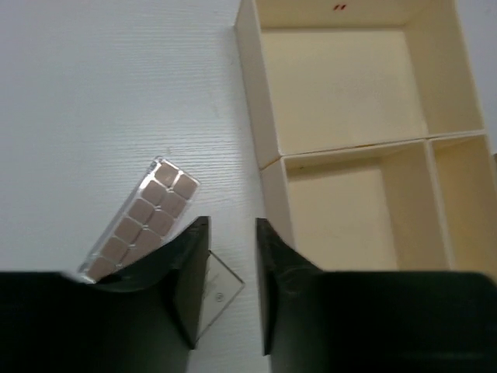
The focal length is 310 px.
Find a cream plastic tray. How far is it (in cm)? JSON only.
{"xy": [378, 172], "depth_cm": 35.0}
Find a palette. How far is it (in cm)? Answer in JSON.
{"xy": [140, 228], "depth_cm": 29.2}
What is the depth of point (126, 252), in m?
0.286
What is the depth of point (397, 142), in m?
0.282
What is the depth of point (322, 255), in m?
0.326
